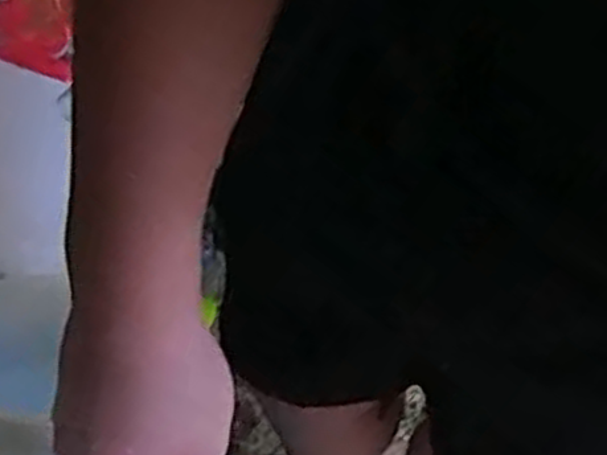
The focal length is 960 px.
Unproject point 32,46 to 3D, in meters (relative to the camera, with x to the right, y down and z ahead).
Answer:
(-0.263, -0.173, 0.935)

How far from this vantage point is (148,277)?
1.342 feet

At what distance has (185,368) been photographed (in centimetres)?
42.1

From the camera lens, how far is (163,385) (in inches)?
16.40

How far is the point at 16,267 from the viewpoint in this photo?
113.1 cm

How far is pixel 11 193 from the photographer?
1.095m

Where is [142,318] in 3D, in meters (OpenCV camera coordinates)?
(-0.070, 0.039, 0.411)

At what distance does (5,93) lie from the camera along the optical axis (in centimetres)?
103.9

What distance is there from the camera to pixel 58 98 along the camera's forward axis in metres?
1.073

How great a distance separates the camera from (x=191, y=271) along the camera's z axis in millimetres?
416

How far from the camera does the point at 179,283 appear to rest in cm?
41.4
